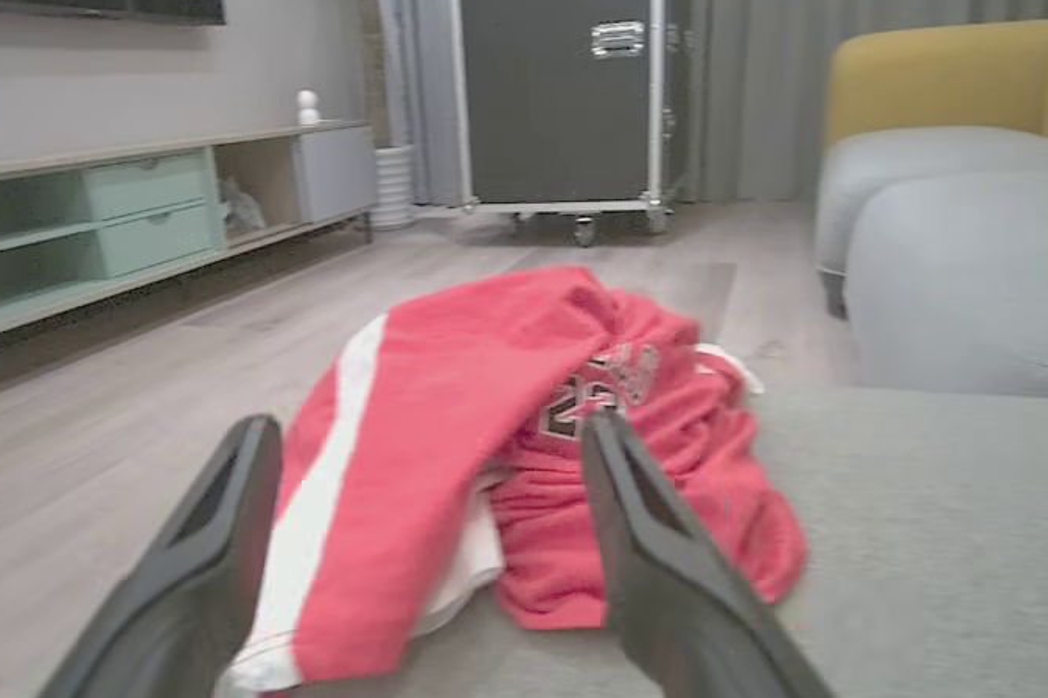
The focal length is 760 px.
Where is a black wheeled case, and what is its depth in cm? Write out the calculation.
Position in the image: (566, 31)
Edge pixels: (455, 37), (669, 25)
Size in pixels = √((669 - 455)² + (37 - 25)²) = 214 px
True size ≈ 72.8 cm
Distance = focal length × true size / size in pixels = 760 × 72.8 / 214 = 258.5 cm
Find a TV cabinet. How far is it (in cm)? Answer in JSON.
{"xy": [55, 235], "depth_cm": 188.0}
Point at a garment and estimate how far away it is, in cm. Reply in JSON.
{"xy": [457, 439], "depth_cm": 30.2}
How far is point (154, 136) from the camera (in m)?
2.526
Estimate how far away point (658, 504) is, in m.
0.089
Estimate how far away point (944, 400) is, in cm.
44.0
